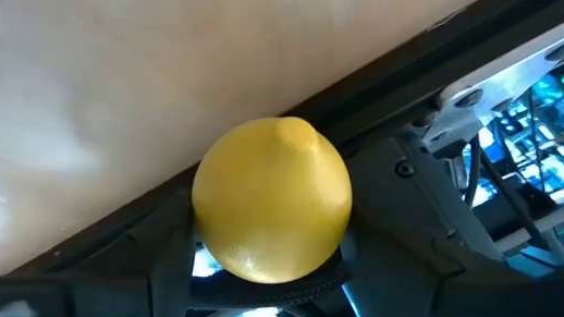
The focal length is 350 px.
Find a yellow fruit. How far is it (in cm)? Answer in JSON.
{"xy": [272, 186], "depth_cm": 8.2}
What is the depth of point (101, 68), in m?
0.078
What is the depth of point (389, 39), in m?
0.120
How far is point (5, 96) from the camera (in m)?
0.074
